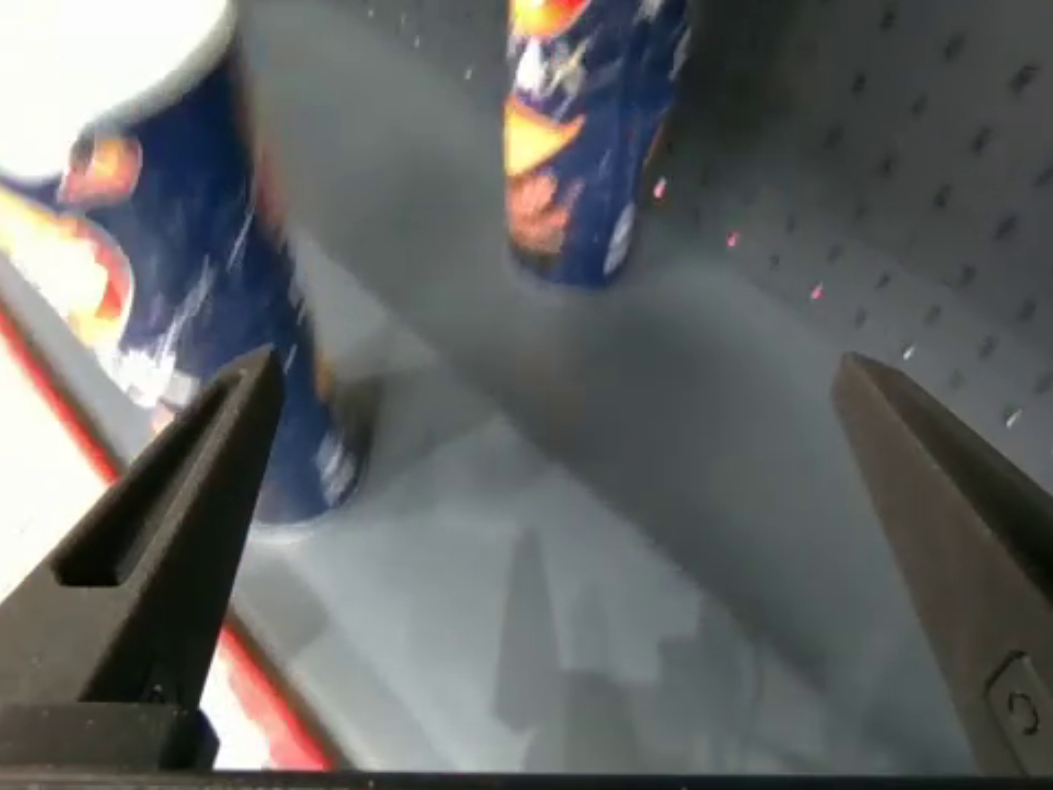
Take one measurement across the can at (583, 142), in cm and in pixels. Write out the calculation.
Actual span ≈ 6.5 cm
Edge pixels: (506, 140), (655, 145)
Span in the image = √((655 - 506)² + (145 - 140)²) = 149 px
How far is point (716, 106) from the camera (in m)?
0.340
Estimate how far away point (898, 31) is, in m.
0.264
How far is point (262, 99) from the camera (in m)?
0.473
